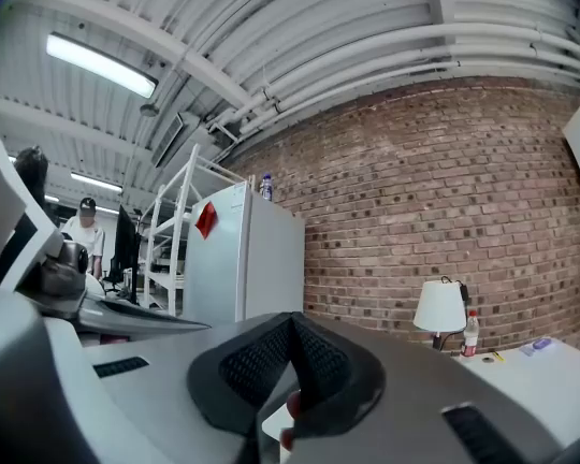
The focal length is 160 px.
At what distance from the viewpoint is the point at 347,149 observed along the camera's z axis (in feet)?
3.494

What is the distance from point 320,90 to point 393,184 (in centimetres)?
90.7

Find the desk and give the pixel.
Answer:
(549, 381)

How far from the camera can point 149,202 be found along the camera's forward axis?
12.113 ft

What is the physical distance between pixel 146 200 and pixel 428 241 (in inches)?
219.28

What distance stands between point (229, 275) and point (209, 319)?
249 mm

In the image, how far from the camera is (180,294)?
4.924 ft

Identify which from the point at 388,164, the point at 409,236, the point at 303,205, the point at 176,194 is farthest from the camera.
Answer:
the point at 176,194

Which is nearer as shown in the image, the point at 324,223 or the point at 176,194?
the point at 324,223

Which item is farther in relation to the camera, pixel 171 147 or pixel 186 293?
pixel 171 147

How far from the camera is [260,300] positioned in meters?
0.664

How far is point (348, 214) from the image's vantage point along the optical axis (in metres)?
0.986

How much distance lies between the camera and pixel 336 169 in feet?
3.572

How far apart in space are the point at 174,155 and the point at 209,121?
75.5 cm

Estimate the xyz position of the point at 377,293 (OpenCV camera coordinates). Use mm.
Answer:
(483, 341, 801)

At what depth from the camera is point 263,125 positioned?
4.530 feet

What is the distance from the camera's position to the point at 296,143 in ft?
4.455

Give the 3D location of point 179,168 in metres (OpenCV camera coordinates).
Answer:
(-1.688, -0.984, 2.133)
